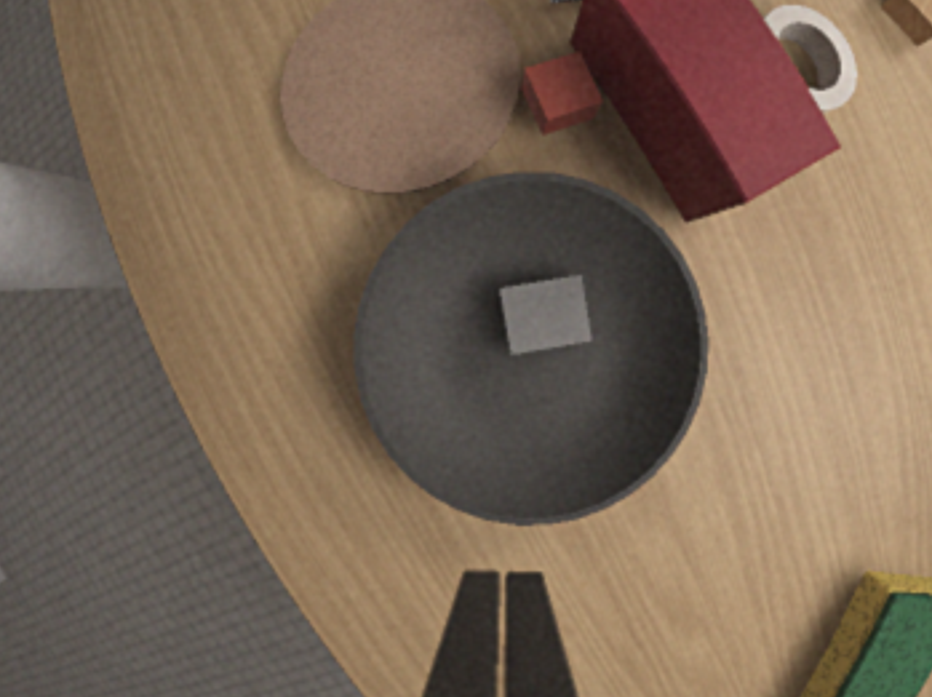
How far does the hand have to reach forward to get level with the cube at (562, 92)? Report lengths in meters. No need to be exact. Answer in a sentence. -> In the pointing direction, the distance still to close between the jaws and the cube at (562, 92) is 0.11 m.
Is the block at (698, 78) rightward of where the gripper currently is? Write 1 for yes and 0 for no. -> 1
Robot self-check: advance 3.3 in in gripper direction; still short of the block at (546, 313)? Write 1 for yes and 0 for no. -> 1
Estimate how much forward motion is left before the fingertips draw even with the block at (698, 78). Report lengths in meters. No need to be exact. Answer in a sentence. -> Measured along the approach axis, the fingertips are short of the block at (698, 78) by 0.07 m.
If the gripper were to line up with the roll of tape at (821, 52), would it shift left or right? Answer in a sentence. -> The lateral correction needed for the roll of tape at (821, 52) is to the right.
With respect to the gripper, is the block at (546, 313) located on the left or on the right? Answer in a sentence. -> Horizontally, the block at (546, 313) is offset from the gripper to the right.
